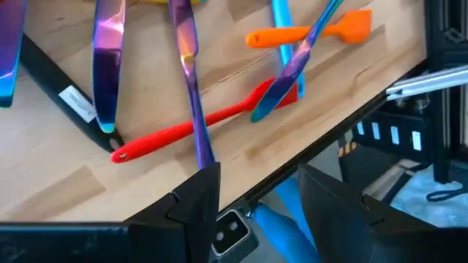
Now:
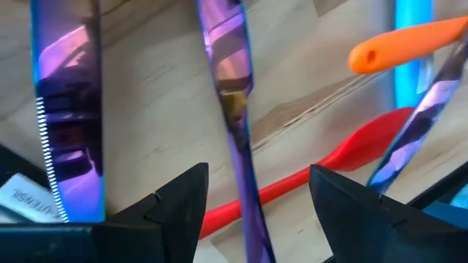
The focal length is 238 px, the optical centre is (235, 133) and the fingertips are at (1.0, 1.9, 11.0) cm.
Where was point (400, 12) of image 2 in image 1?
[277, 22]
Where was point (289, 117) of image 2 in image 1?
[222, 76]
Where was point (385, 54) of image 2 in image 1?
[264, 38]
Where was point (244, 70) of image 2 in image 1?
[193, 42]
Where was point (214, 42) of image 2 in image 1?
[177, 25]
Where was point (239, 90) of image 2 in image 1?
[190, 53]
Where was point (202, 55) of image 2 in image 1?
[171, 36]
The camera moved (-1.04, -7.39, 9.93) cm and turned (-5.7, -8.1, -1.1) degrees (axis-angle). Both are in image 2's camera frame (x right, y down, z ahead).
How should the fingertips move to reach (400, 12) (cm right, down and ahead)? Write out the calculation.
In image 1: (277, 22)
Lens distortion: small
Corrected for the turn = (277, 22) rotated by (5.7, 8.1, 1.1) degrees = (319, -12)
Disparity in x = 319 - 400 = -81 px
Pixels from centre = 319 - 235 = 84 px
Depth = (focal length * move right - pixels from centre * move ahead) / disparity = (238 * (-1.04) - 84 * 9.93) / (-81) = (-247.52 - 834.12) / (-81) = -1081.64 / (-81) = 13.4 cm
Right of the camera ≈ 9.5 cm
Down from the camera ≈ -7.0 cm
Offset = (right, down, depth) - fingertips = (9.5, -7.0, 13.4) - (1.0, 1.9, 11.0) = (8.5, -8.9, 2.4) cm
Is that point where the fingertips would close? no
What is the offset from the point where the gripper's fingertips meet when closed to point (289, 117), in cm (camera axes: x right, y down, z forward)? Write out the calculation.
In image 1: (222, 76)
Lens distortion: small
Corrected for the turn = (222, 76) rotated by (5.7, 8.1, 1.1) degrees = (257, 50)
Disparity in y = 50 - 117 = -67 px
Pixels from centre = 50 - 133 = -83 px
Depth = (focal length * move down - pixels from centre * move ahead) / disparity = (238 * (-7.39) - (-83) * 9.93) / (-67) = (-1758.82 - (-824.19)) / (-67) = -934.63 / (-67) = 13.9 cm
Right of the camera = (x - centre x) * depth / focal length = (289 - 235) * 13.9 / 238 = 3.2 cm
Down from the camera = (y - centre y) * depth / focal length = (117 - 133) * 13.9 / 238 = -0.9 cm
Offset = (right, down, depth) - fingertips = (3.2, -0.9, 13.9) - (1.0, 1.9, 11.0) = (2.2, -2.8, 2.9) cm
Is that point where the fingertips would close? no
